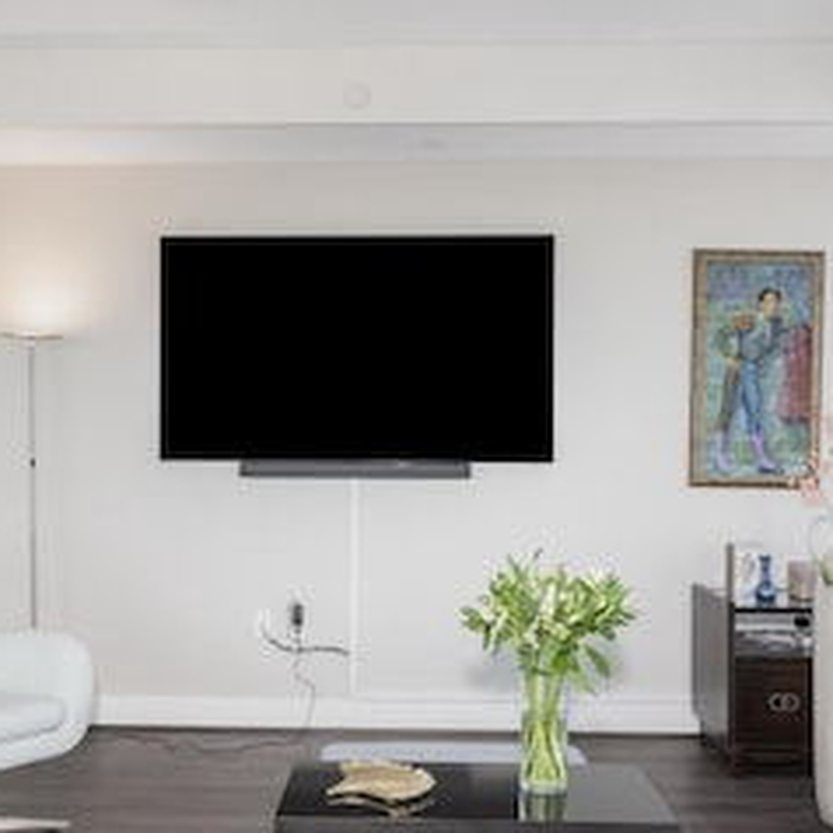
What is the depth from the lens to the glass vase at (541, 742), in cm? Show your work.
Edge pixels: (544, 672), (544, 796)
Real span across the view ≈ 27.2 cm
Span in the image = 796 - 672 = 124 px
Focal length ≈ 1140 px
Depth = focal length · real span / span in the image = 1140 · 27.2 / 124 = 250.1 cm
